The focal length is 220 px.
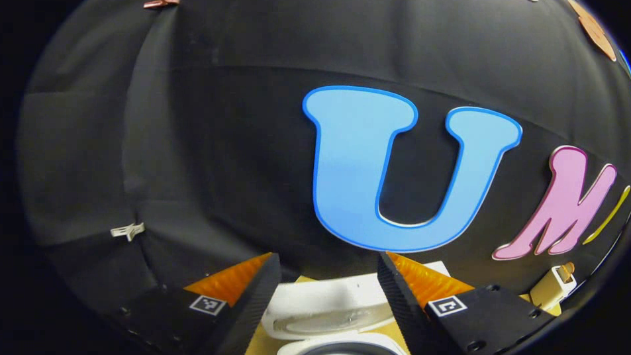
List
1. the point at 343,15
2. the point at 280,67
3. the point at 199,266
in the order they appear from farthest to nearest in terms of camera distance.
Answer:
the point at 199,266 > the point at 280,67 > the point at 343,15

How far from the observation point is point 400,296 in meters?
0.089

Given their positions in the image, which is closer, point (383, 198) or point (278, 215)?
point (383, 198)

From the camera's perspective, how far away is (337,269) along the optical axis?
18.06 inches

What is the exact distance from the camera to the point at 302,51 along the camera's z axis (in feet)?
0.874

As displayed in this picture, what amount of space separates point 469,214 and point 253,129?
405mm

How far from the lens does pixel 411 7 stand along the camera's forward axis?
18.5 cm

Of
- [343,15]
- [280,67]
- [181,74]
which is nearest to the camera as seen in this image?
[343,15]

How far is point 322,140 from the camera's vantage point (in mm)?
312

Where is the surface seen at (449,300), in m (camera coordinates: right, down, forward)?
(0.056, 0.063, 0.064)

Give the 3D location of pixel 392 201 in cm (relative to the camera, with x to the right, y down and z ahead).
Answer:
(12.3, 4.4, 32.1)

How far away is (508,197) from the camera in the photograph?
0.246 metres

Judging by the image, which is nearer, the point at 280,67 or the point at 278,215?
the point at 280,67

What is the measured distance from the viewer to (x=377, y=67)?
0.244 m

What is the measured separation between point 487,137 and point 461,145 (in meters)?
0.046

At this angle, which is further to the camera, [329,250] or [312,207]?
[329,250]

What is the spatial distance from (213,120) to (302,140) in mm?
201

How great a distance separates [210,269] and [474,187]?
0.719 metres

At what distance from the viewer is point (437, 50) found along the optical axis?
0.665ft

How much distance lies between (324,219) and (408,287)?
28.7 cm

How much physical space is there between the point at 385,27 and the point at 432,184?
27.4cm

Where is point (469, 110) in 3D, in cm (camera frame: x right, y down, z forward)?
(20.8, -9.9, 22.0)

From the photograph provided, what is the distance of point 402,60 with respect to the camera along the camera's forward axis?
0.227m
